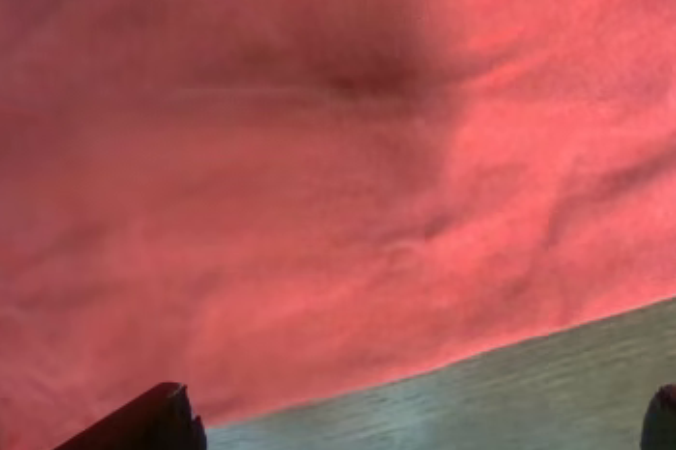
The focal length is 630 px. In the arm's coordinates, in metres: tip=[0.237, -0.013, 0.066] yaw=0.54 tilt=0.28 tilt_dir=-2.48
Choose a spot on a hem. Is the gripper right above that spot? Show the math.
Hem: pixel (470, 338)
Where the gripper would land: (502, 193)
Offset right in the image: about -0.007 m
Offset up in the image: about -0.049 m
Image right, in the arm's axes = (cos(yaw), sin(yaw)) = (cos(0.54), sin(0.54)) = (0.858, 0.514)
Image up, in the arm's axes = (-sin(yaw), cos(yaw)) = (-0.514, 0.858)
Move = offset right * image right + offset up * image up = -0.007 * (0.858, 0.514) + (-0.049) * (-0.514, 0.858) = (0.019, -0.046) m
New position = tip + move = (0.237, -0.013) + (0.019, -0.046) = (0.256, -0.059) m
Distance to move = sqrt(0.019^2 + (-0.046)^2) = 0.050 m
Lined up (within 0.02 m)? 0.050 >= 0.02, so no
